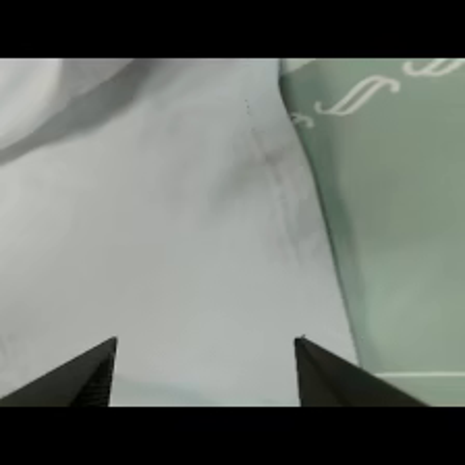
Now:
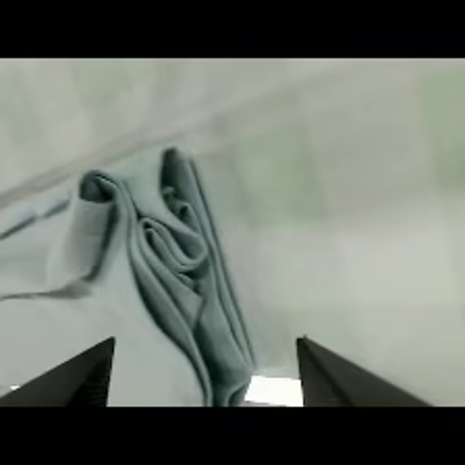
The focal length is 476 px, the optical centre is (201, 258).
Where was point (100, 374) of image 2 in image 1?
on the gripper
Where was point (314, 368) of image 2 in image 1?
on the gripper
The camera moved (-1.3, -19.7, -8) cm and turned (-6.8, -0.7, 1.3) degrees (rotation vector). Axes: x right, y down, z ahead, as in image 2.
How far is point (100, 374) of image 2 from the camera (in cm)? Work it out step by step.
Same point in image 1: it moves with the camera, so can't triangulate
Depth ≈ 17.4 cm
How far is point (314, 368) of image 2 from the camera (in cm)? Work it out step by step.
Same point in image 1: it moves with the camera, so can't triangulate
Depth ≈ 17.3 cm
